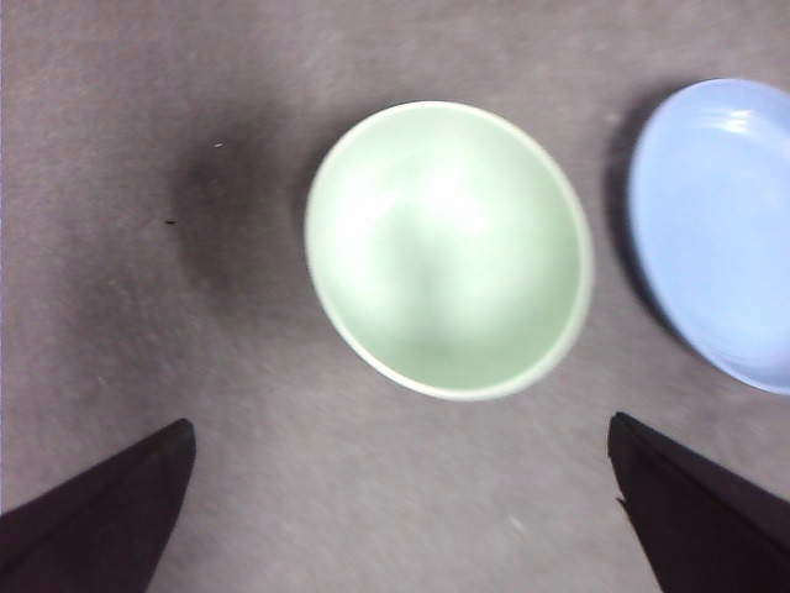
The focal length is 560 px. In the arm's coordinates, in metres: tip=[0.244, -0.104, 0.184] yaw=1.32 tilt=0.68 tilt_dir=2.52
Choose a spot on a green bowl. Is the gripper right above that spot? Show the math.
Green bowl: pixel (447, 248)
Going straight down, the gripper lands at: (314, 444)
Gap right in the picture ≈ 0.068 m
Gap up in the picture ≈ 0.104 m
Picture right, in the arm's axes = (cos(yaw), sin(yaw)) = (cos(1.32), sin(1.32)) = (0.248, 0.969)
Picture up, in the arm's axes = (-sin(yaw), cos(yaw)) = (-0.969, 0.248)
Move = gap right × picture right + gap up × picture up = 0.068 × (0.248, 0.969) + 0.104 × (-0.969, 0.248) = (-0.084, 0.092) m
Target = tip + move = (0.244, -0.104) + (-0.084, 0.092) = (0.160, -0.012) m
Length of the move = √((-0.084)² + 0.092²) = 0.125 m
Lined up (within 0.02 m)? 0.125 ≥ 0.02, so no
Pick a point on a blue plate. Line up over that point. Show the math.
Blue plate: pixel (727, 222)
Going straight down, the gripper lands at: (314, 444)
Gap right in the picture ≈ 0.257 m
Gap up in the picture ≈ 0.136 m
Picture right, in the arm's axes = (cos(yaw), sin(yaw)) = (cos(1.32), sin(1.32)) = (0.248, 0.969)
Picture up, in the arm's axes = (-sin(yaw), cos(yaw)) = (-0.969, 0.248)
Move = gap right × picture right + gap up × picture up = 0.257 × (0.248, 0.969) + 0.136 × (-0.969, 0.248) = (-0.068, 0.283) m
Target = tip + move = (0.244, -0.104) + (-0.068, 0.283) = (0.176, 0.179) m
Length of the move = √((-0.068)² + 0.283²) = 0.291 m
Already lined up (within 0.02 m)? 0.291 ≥ 0.02, so no
